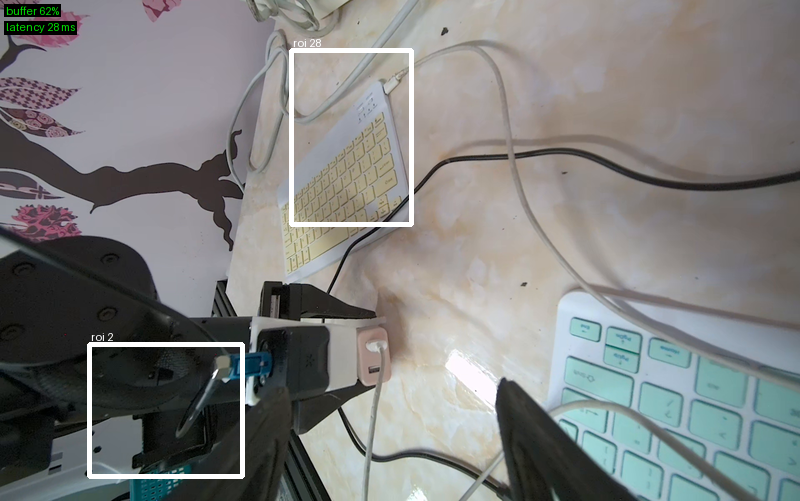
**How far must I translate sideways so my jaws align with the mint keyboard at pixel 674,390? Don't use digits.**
one hundred thirty-six millimetres to the right

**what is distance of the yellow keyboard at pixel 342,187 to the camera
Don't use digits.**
three hundred thirty-five millimetres

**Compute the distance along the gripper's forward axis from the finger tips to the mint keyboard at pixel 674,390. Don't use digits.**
twenty-nine millimetres

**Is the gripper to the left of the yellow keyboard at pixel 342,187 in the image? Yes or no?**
no

